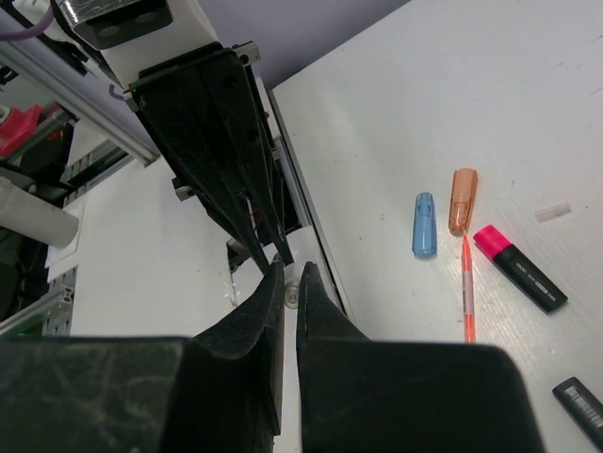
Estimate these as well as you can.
The pink highlighter at column 518, row 267 is it farther from camera than point column 507, row 41?
(A) No
(B) Yes
Answer: A
In this image, which is closer: point column 67, row 174 or point column 271, row 83?
(A) point column 67, row 174
(B) point column 271, row 83
Answer: B
Please estimate how far point column 141, row 298 lies from the pink highlighter at column 518, row 267.
(A) 0.972 metres
(B) 2.821 metres
(C) 1.655 metres
(D) 0.570 metres
Answer: D
What's the camera's distance to point column 141, row 298?
(A) 0.180 metres
(B) 0.338 metres
(C) 0.632 metres
(D) 1.183 metres
Answer: C
What's the distance to point column 122, row 154 from the camera position?
(A) 0.211 metres
(B) 0.944 metres
(C) 0.446 metres
Answer: B
Which is closest to the camera between point column 334, row 19 and point column 526, row 311?
(A) point column 526, row 311
(B) point column 334, row 19
Answer: A
